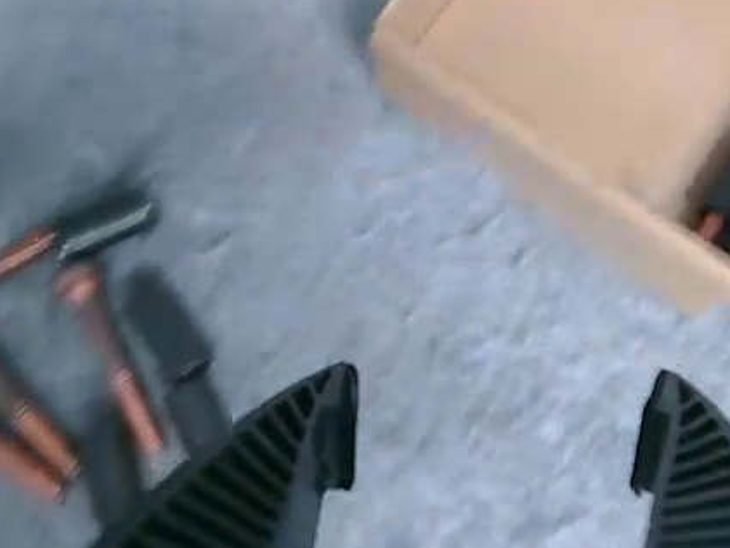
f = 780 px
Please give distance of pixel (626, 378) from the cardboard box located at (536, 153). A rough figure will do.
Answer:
9 cm
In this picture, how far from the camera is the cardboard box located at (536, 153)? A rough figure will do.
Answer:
25 cm
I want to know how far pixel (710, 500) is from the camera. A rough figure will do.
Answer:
10 cm
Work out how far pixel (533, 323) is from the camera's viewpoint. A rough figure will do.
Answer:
29 cm
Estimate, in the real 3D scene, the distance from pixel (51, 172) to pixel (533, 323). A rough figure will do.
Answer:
19 cm
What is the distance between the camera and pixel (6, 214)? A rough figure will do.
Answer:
30 cm
